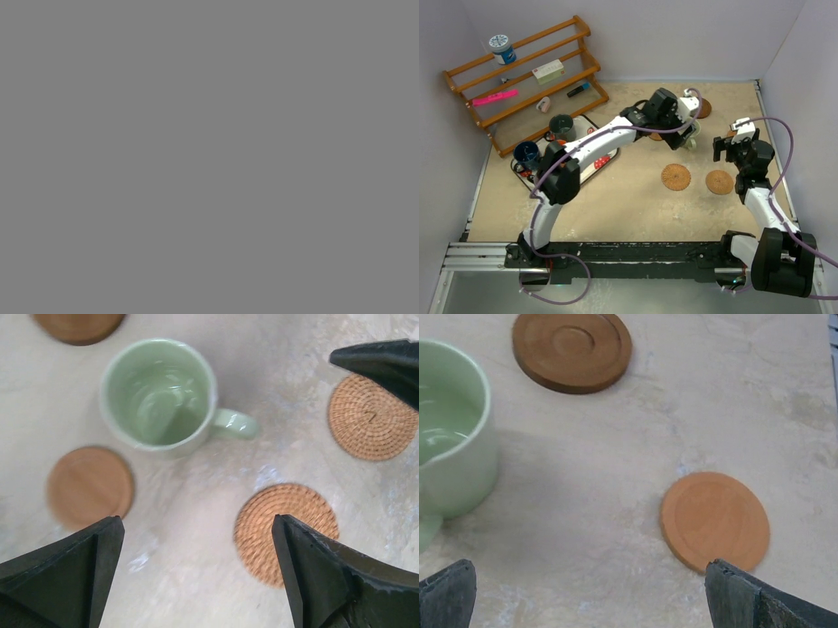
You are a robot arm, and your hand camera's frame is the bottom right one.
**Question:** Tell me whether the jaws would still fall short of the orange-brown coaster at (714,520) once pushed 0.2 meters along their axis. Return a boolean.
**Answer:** false

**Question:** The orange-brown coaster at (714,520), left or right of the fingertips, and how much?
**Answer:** Estimate: 9.7 centimeters right.

